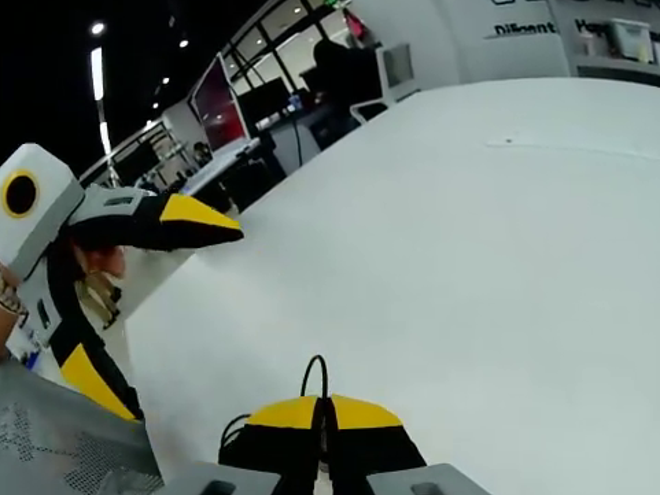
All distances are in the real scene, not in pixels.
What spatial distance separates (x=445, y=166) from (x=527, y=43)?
1095 mm

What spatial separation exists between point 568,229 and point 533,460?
0.641 feet

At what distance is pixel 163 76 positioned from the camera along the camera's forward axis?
10.523ft

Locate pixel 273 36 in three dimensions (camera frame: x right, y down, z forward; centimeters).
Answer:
(-71.9, -277.0, 301.5)

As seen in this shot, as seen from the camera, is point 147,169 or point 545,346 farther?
point 147,169

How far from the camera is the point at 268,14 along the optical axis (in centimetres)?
280.6

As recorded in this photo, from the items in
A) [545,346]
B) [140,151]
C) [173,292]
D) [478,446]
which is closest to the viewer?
[478,446]

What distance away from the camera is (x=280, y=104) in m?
2.358

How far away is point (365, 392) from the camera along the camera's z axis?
0.580 feet

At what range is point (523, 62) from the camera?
87.6 cm

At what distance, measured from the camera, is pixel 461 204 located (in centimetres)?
29.7

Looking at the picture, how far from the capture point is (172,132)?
4.226 metres

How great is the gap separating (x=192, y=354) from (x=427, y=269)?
0.263 m

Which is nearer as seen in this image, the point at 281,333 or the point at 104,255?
the point at 104,255

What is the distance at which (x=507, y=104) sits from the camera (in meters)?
0.506

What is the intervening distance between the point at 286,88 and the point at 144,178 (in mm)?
1937

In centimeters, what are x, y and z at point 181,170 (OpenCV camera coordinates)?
(-216.2, -113.3, 375.5)

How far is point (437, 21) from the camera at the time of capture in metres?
1.424

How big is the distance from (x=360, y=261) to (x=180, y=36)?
4.022m

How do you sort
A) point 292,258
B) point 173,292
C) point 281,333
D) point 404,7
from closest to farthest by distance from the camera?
point 281,333 < point 292,258 < point 173,292 < point 404,7

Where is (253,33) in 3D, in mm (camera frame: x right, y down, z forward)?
(-1034, -2943, 3089)

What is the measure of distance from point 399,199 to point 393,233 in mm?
74

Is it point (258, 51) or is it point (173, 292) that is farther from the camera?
point (258, 51)
